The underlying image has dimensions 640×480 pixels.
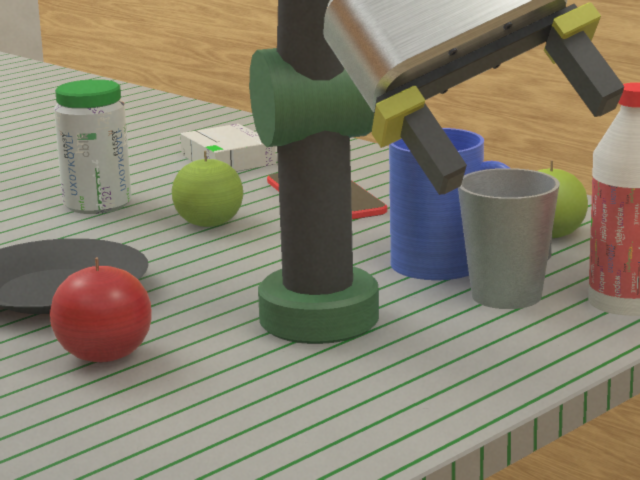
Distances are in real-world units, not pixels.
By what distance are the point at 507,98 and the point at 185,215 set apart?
0.60 m

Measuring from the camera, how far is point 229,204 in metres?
1.43

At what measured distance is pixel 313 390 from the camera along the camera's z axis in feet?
3.59

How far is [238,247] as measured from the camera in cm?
139.4

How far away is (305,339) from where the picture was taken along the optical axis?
117.1 centimetres

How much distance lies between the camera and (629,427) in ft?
6.14

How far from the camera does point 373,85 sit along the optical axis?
77.4 centimetres

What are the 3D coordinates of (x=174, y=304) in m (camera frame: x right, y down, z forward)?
(-0.123, 0.055, 1.263)

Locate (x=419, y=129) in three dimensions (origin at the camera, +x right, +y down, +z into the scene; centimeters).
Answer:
(5.1, -5.7, 76.4)

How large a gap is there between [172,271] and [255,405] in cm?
29.3

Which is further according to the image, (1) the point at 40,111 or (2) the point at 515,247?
(1) the point at 40,111

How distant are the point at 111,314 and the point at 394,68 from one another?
428 mm

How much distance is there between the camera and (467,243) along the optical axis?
1.23m

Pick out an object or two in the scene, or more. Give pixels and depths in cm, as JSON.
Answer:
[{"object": "box", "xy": [228, 147], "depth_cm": 162.1}, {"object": "cup", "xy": [507, 234], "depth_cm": 120.1}]

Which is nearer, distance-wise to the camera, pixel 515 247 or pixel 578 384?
pixel 578 384

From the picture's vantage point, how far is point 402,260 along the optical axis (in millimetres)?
1308

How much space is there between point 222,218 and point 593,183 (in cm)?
38.9

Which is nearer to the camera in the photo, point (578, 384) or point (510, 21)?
point (510, 21)
